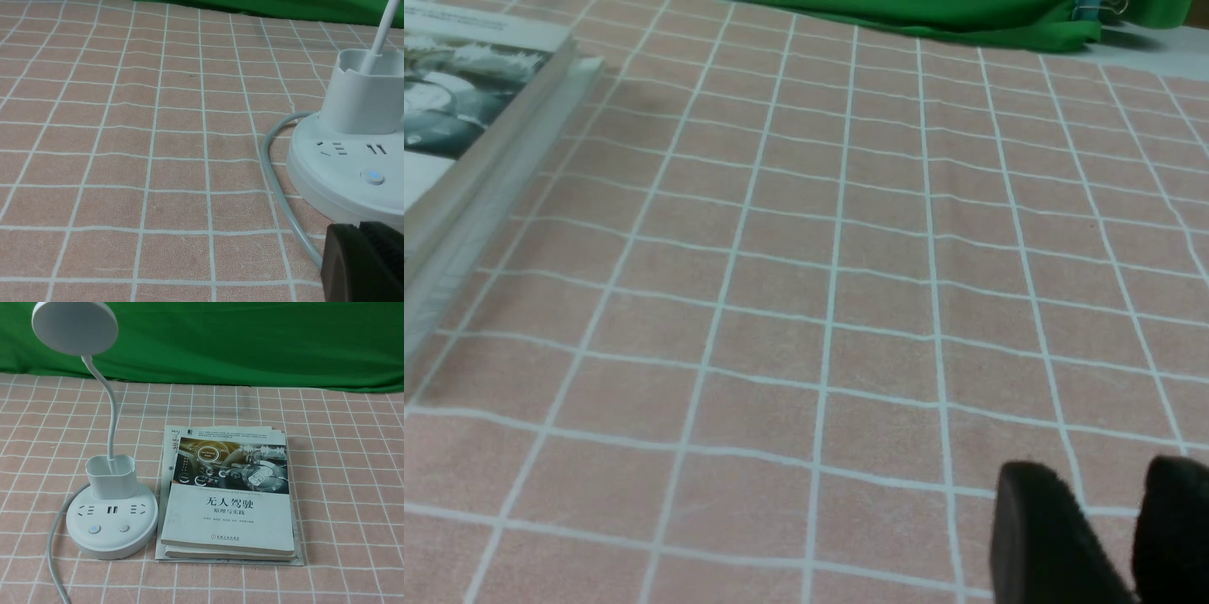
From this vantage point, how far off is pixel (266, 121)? 392 millimeters.
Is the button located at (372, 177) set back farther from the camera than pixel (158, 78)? No.
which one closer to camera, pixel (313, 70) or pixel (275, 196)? Pixel (275, 196).
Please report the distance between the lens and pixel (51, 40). 509 millimeters.
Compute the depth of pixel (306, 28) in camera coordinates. 600 millimeters.
